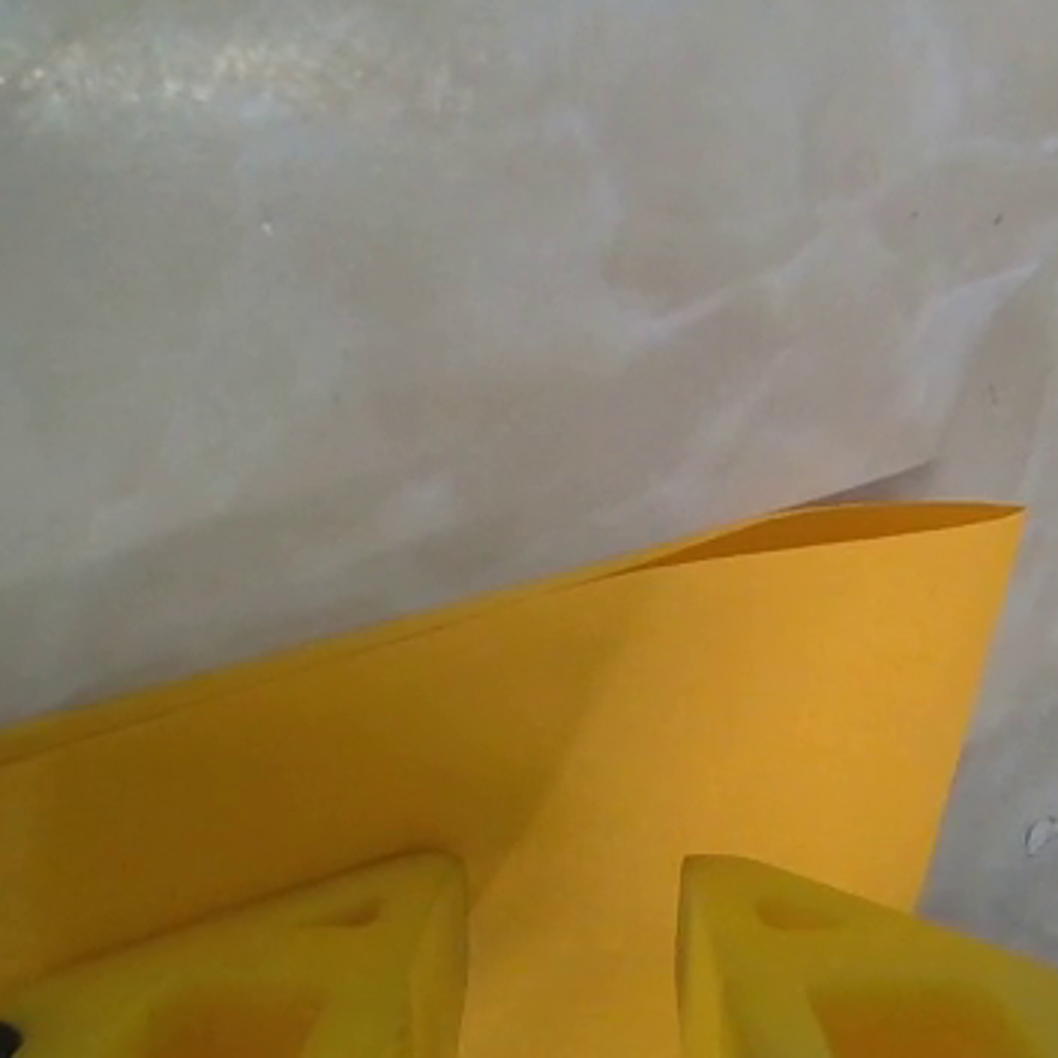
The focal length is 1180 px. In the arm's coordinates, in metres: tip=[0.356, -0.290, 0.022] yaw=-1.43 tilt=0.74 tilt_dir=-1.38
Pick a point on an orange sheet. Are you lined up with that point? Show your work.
Orange sheet: at (750, 693)
Going straight down, the gripper lands at: (528, 880)
Error right in the image: about 0.025 m
Error up in the image: about 0.009 m
Image right, in the arm's axes = (cos(yaw), sin(yaw)) = (cos(-1.43), sin(-1.43)) = (0.140, -0.990)
Image up, in the arm's axes = (-sin(yaw), cos(yaw)) = (0.990, 0.140)
Move = error right * image right + error up * image up = 0.025 * (0.140, -0.990) + 0.009 * (0.990, 0.140) = (0.012, -0.023) m
Target = tip + move = (0.356, -0.290) + (0.012, -0.023) = (0.368, -0.313) m
Distance to move = sqrt(0.012^2 + (-0.023)^2) = 0.026 m
Lined up (within 0.02 m)? 0.026 >= 0.02, so no
